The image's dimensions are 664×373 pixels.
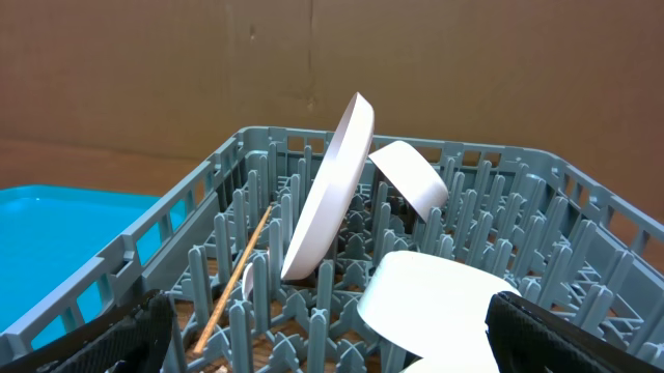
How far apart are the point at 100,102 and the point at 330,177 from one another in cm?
64.9

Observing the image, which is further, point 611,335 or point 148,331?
point 611,335

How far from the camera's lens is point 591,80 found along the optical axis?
512 mm

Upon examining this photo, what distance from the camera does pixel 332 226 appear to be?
240mm

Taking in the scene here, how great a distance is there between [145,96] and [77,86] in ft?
0.493

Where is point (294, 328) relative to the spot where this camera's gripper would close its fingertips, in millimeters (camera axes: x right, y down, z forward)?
(-31, 95, 208)

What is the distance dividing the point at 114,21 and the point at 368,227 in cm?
57.7

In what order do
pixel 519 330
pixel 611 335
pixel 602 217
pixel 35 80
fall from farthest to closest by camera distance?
pixel 35 80, pixel 602 217, pixel 611 335, pixel 519 330

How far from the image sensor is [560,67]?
0.512 meters

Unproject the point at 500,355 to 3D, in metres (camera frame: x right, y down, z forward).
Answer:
(0.045, 0.045, 0.088)

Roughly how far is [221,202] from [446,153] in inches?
13.75

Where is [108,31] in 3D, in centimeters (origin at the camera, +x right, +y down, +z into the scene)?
(-40.1, -27.9, 60.5)

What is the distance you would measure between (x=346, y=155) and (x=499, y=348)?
0.165 metres

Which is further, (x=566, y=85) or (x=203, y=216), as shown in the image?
(x=566, y=85)

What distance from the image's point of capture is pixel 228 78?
601mm

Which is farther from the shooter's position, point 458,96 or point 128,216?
point 458,96

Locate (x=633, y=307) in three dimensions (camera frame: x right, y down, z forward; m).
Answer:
(0.299, 0.120, 0.328)

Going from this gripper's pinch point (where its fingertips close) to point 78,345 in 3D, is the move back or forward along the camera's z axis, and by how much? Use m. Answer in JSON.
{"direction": "back", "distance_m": 0.033}

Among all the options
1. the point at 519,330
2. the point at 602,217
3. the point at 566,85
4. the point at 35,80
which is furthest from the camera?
the point at 35,80

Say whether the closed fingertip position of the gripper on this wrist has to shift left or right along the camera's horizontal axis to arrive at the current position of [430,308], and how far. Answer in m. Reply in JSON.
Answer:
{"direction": "right", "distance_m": 0.064}

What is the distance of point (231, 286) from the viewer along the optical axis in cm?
33.0

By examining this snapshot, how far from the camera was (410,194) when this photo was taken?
38.2cm

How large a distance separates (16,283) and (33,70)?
53.4 centimetres

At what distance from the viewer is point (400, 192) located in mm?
380

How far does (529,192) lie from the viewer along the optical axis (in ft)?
1.705

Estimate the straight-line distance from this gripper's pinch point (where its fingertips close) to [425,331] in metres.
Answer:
0.132

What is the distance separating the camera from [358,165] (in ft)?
0.780
